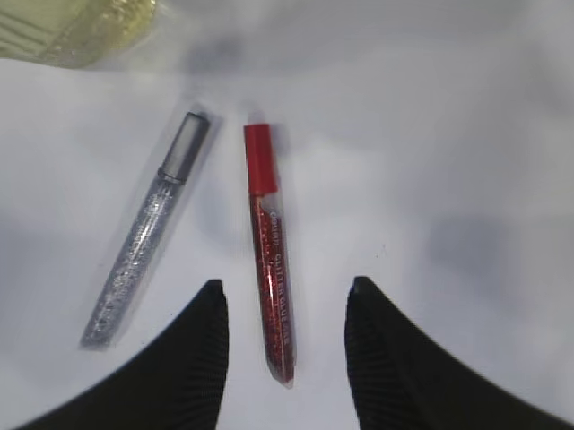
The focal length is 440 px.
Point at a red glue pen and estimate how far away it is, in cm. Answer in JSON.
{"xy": [270, 260], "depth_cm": 20.5}
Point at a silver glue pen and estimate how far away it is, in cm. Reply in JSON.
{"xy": [148, 228], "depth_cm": 20.6}
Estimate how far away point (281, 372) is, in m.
0.21
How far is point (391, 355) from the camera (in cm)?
8.0
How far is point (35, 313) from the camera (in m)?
0.23
